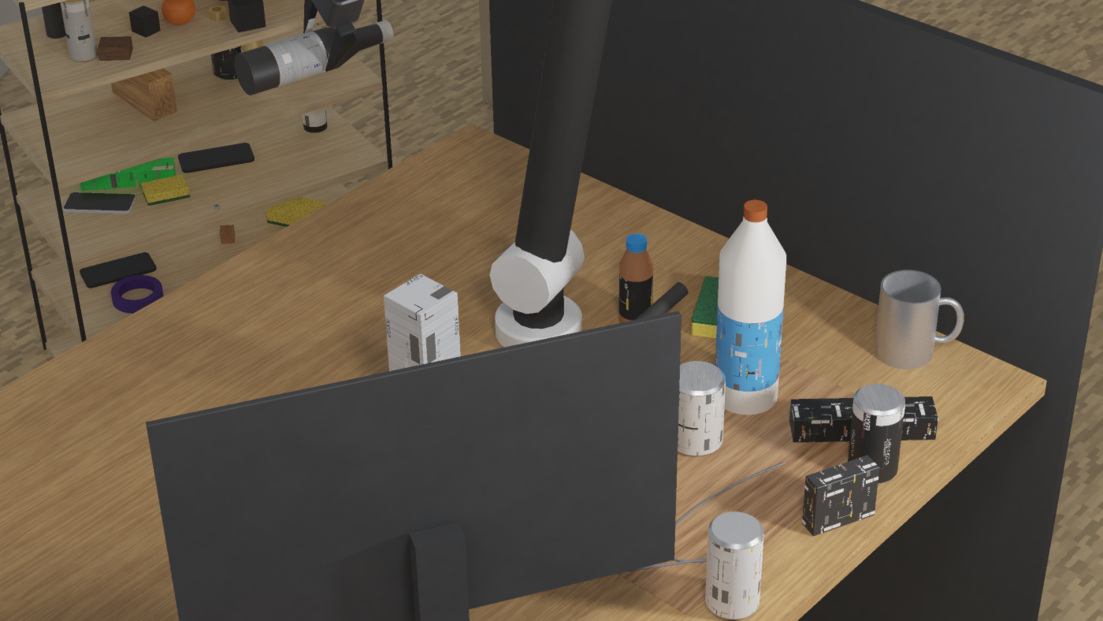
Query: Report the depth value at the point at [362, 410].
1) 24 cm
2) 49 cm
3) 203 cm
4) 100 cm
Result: 3
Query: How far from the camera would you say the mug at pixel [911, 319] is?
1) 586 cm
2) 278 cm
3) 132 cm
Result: 2
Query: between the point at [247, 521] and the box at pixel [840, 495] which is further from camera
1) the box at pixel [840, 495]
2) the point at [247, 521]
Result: 1
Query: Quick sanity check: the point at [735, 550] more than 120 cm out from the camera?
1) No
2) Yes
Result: 2
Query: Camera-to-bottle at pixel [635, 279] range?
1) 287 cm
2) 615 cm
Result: 1
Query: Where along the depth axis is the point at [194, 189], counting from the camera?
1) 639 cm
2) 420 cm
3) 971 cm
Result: 2
